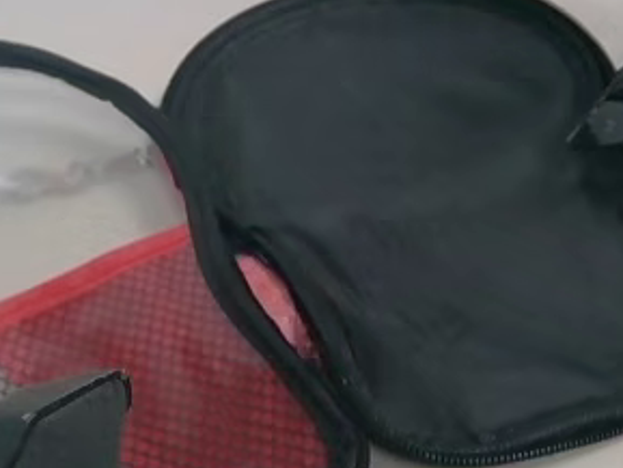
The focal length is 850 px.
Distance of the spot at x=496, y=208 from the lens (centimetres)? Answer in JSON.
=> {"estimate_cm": 29.8}
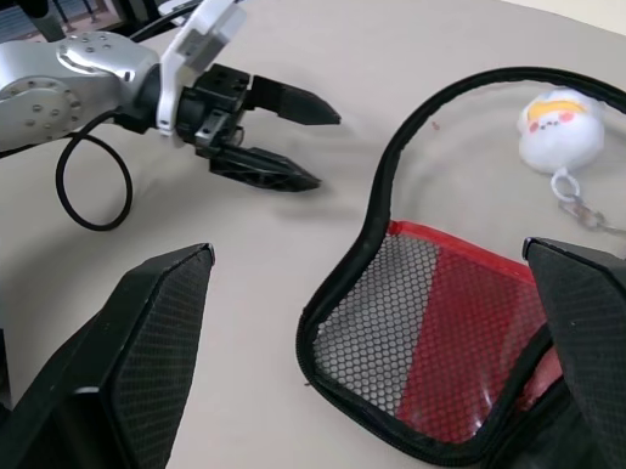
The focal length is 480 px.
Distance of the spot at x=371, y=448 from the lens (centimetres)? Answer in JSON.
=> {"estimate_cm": 24.0}
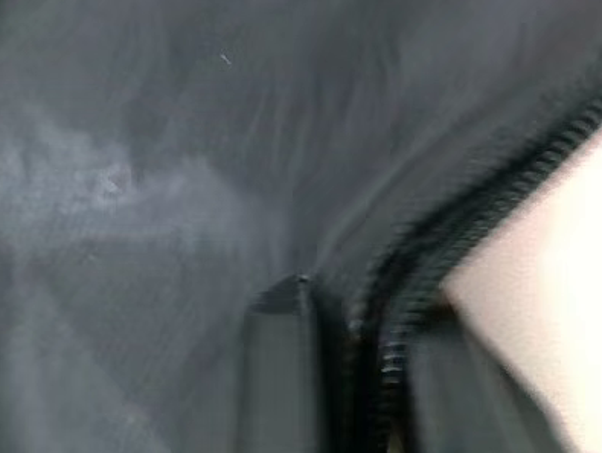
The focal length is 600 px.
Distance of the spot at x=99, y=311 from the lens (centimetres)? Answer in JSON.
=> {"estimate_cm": 11.2}
